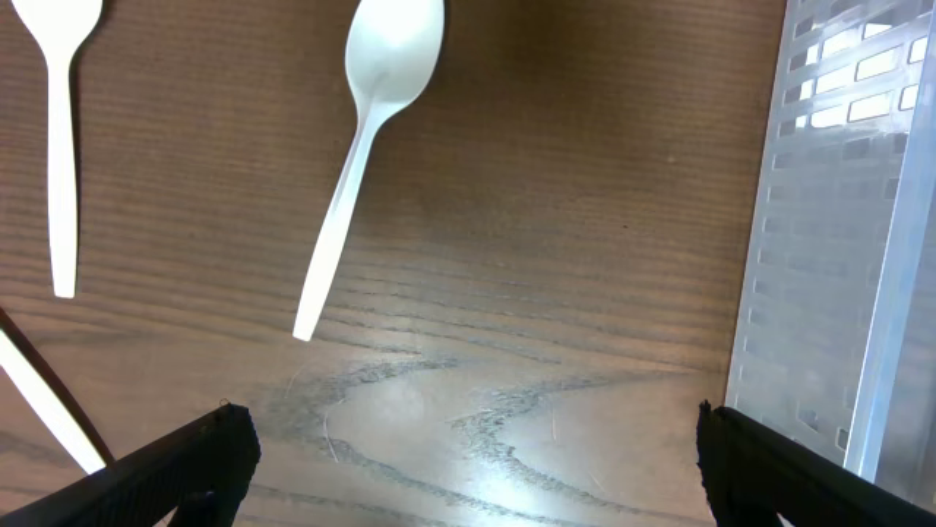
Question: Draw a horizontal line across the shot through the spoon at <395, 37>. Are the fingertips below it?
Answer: Yep.

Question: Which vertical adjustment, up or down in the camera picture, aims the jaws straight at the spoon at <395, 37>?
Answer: Up.

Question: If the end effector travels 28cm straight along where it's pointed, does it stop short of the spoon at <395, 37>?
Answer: Nope.

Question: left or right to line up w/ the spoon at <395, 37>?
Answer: Left.

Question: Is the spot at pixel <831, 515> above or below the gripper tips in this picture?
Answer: Below.

